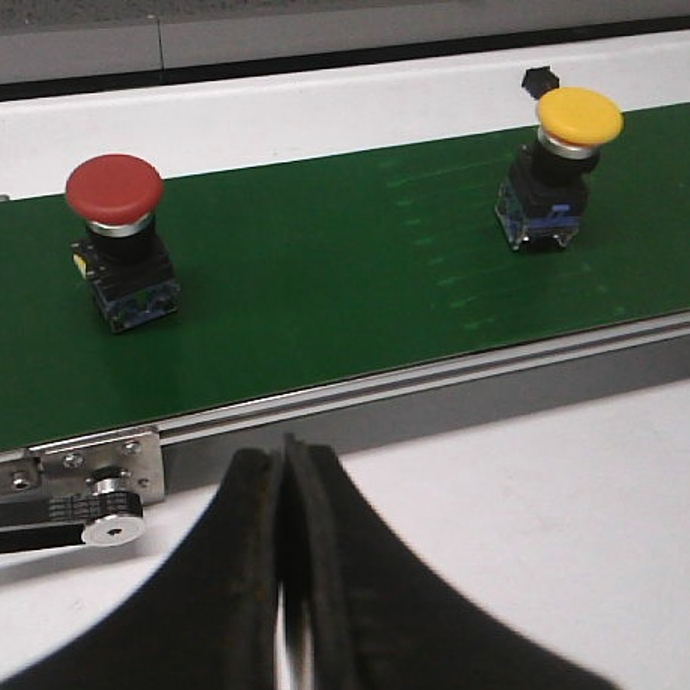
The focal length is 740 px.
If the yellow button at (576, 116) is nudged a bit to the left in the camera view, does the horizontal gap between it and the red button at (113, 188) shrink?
yes
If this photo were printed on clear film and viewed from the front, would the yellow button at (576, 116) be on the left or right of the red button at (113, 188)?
right
